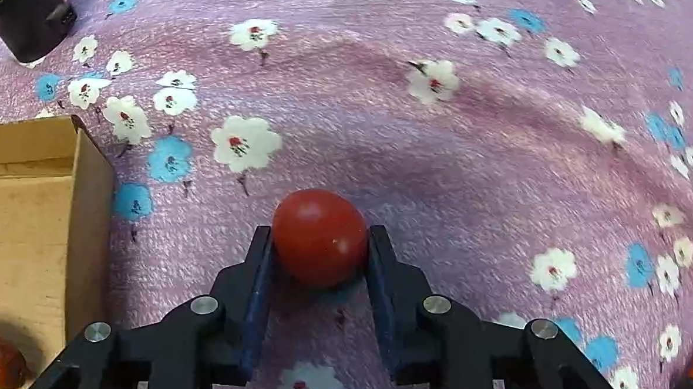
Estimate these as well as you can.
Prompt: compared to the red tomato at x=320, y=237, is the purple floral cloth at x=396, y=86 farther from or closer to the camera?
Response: farther

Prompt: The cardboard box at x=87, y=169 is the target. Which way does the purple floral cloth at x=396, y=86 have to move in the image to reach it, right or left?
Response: left

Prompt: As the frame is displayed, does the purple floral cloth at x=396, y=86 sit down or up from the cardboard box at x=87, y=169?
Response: up

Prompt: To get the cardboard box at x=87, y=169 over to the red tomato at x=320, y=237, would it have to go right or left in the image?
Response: right

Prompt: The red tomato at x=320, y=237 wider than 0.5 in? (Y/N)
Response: Y

